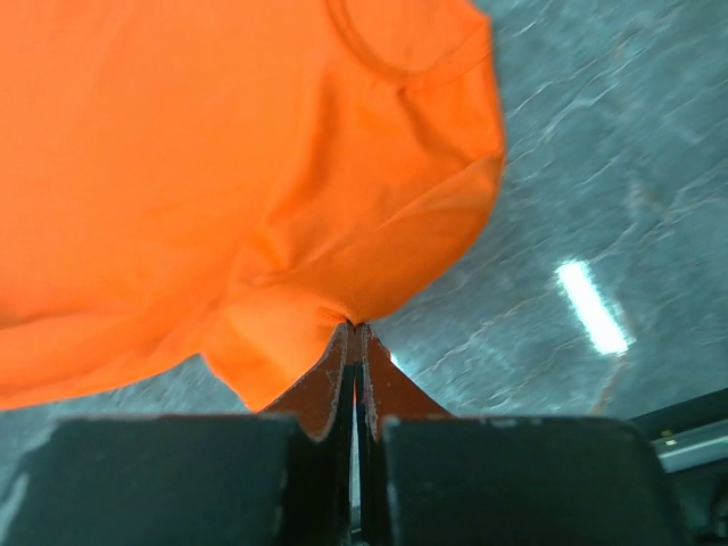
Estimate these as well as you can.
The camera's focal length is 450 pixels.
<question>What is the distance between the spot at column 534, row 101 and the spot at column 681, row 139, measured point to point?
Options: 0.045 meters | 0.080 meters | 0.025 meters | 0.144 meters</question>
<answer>0.080 meters</answer>
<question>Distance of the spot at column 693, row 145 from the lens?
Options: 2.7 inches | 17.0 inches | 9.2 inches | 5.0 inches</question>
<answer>9.2 inches</answer>
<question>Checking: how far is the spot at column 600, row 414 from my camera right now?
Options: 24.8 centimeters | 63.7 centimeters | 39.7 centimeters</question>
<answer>24.8 centimeters</answer>
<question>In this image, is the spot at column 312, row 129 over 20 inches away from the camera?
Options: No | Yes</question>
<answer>No</answer>
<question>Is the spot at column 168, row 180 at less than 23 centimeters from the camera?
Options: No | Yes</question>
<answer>No</answer>
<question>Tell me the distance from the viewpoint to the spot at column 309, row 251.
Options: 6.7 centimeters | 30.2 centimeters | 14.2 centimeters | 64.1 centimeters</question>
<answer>30.2 centimeters</answer>
